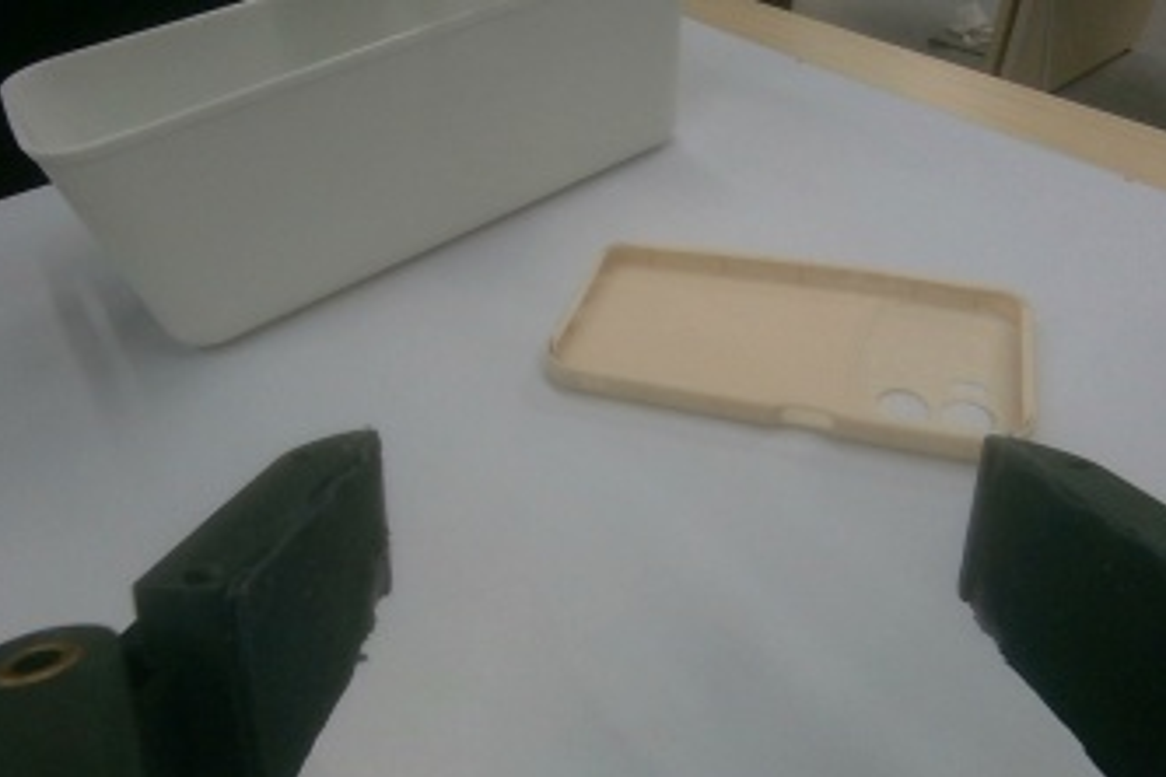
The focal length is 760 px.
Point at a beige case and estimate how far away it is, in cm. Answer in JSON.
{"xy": [859, 355], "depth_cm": 28.0}
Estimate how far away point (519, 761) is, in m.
0.194
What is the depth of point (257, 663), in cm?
6.5
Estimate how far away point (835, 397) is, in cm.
26.7
